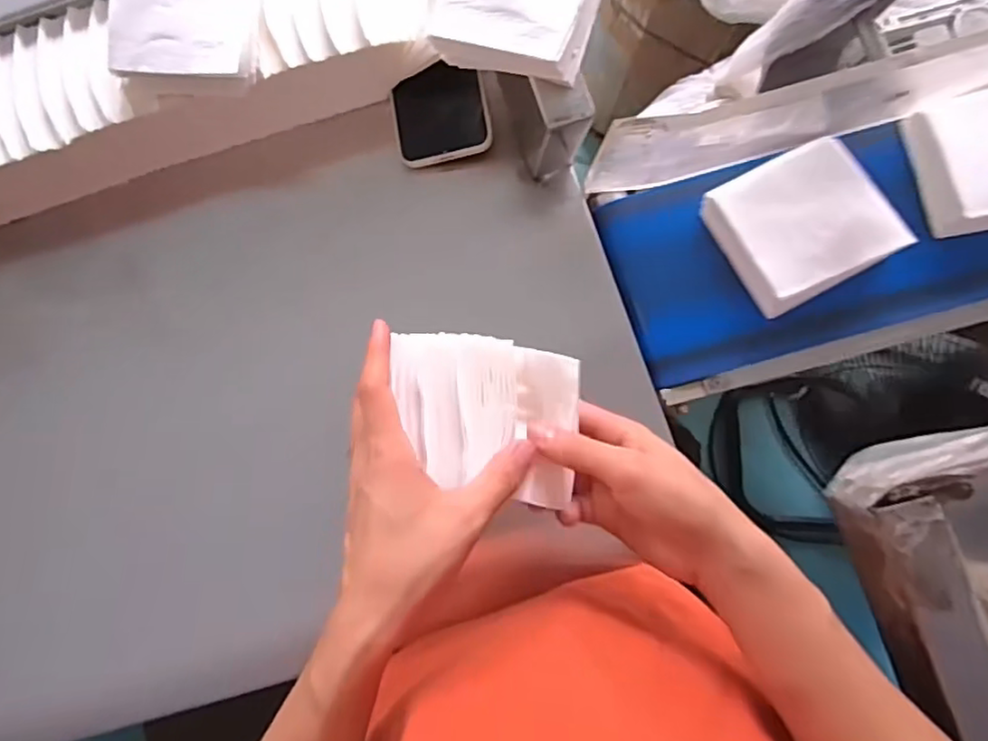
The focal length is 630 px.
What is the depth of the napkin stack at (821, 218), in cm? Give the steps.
Edge pixels: (729, 265), (877, 186)
Physical span ~ 11.8 cm
Span in the image = sqrt((877 - 729)**2 + (265 - 186)**2) = 168 px
Distance from the camera = focal length * physical span / span in the image = 630 * 11.8 / 168 = 44.2 cm
